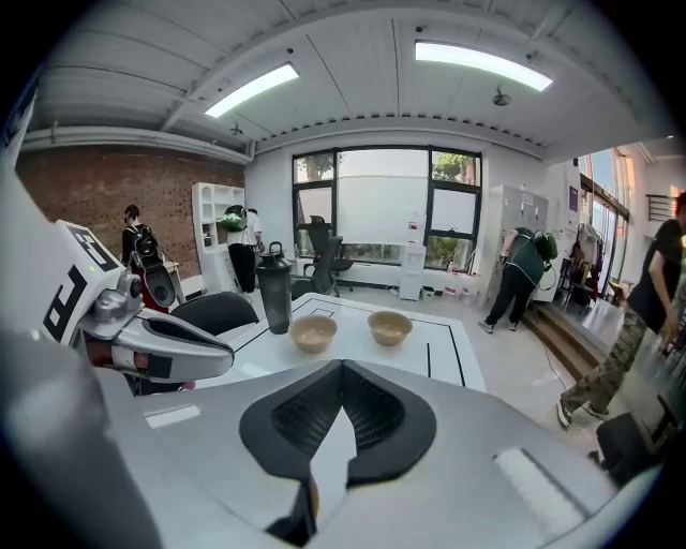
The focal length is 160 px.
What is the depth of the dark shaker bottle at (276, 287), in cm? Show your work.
Physical span ~ 8.0 cm
Opposite edges: (259, 287), (291, 287)
Span in the image = 291 - 259 = 32 px
Distance from the camera = focal length * physical span / span in the image = 160 * 8.0 / 32 = 40.0 cm
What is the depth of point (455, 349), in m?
0.358
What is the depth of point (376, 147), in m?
2.449
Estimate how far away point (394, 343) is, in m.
0.374
